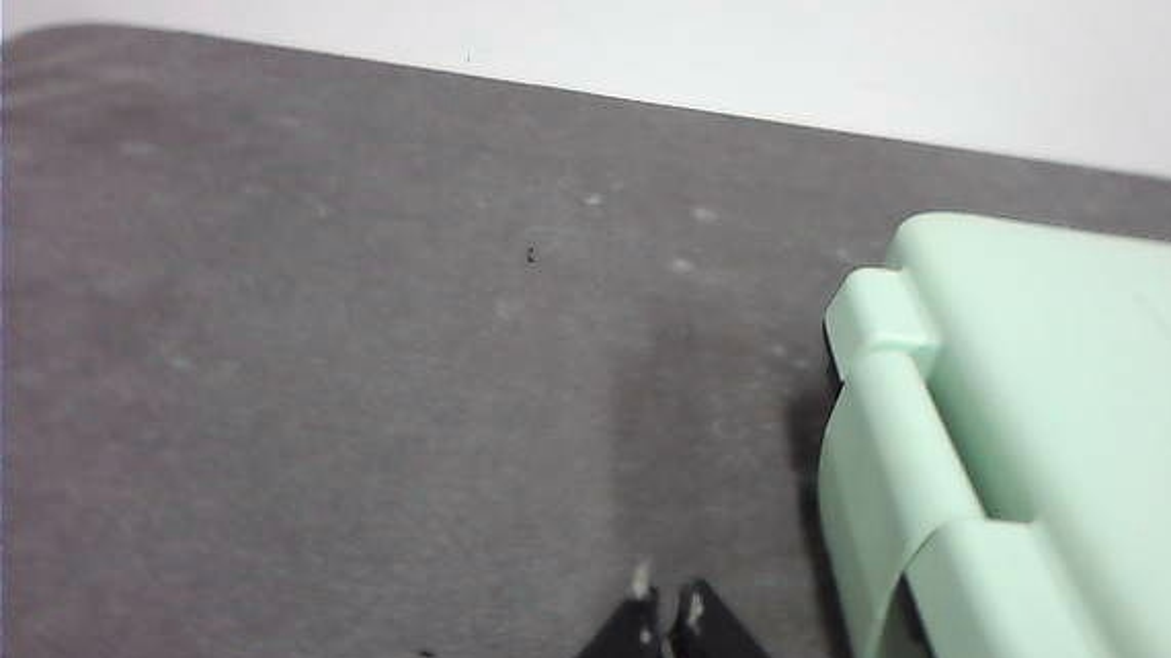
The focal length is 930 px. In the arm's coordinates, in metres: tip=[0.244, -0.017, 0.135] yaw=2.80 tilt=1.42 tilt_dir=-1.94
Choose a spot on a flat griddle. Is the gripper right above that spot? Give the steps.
Flat griddle: at (1106, 492)
Where the gripper would land: below the picture
Gap right in the picture ≈ 0.103 m
Gap up in the picture ≈ 0.080 m
Picture right, in the arm's axes = (cos(yaw), sin(yaw)) = (cos(2.80), sin(2.80)) = (-0.942, 0.335)
Picture up, in the arm's axes = (-sin(yaw), cos(yaw)) = (-0.335, -0.942)
Move = gap right × picture right + gap up × picture up = 0.103 × (-0.942, 0.335) + 0.080 × (-0.335, -0.942) = (-0.124, -0.041) m
New position = tip + move = (0.244, -0.017) + (-0.124, -0.041) = (0.120, -0.058) m
Distance to move = √((-0.124)² + (-0.041)²) = 0.131 m
Lined up (within 0.02 m)? 0.131 ≥ 0.02, so no
